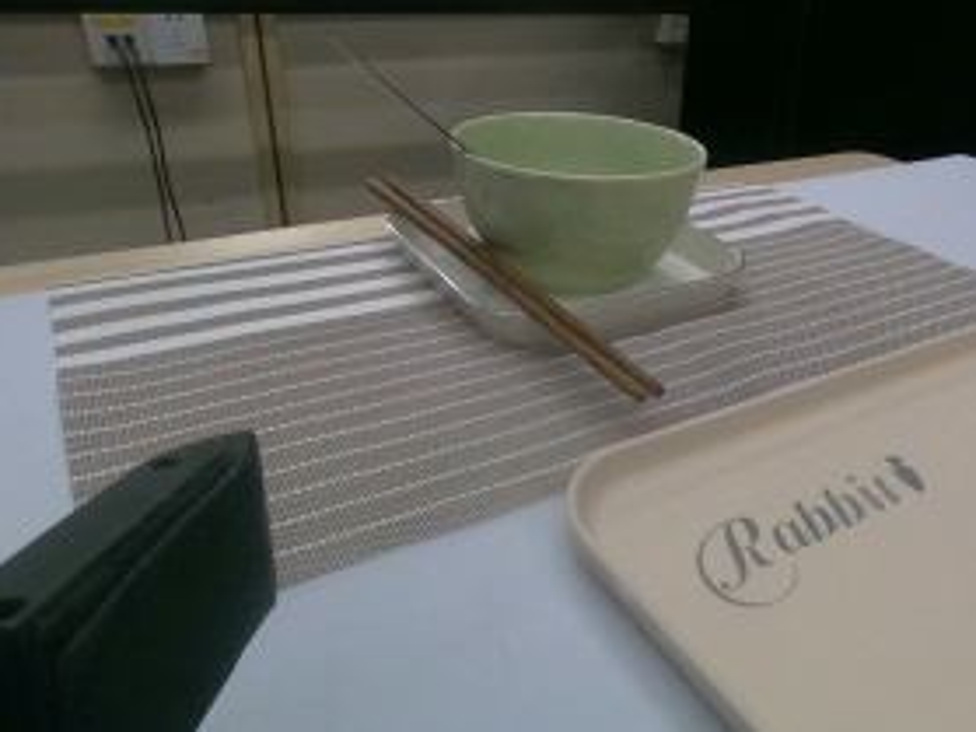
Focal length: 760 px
> camera to the brown chopstick distance pls
(in inches) Round it.
12 inches.
> If you stretched a string from the brown chopstick at 550,313 straight to the green bowl at 575,180, how long would it be, in inches? Round it.
2 inches.
> Planning a pinch grasp: is the green bowl narrower than the 6 inches finger gap?
Yes.
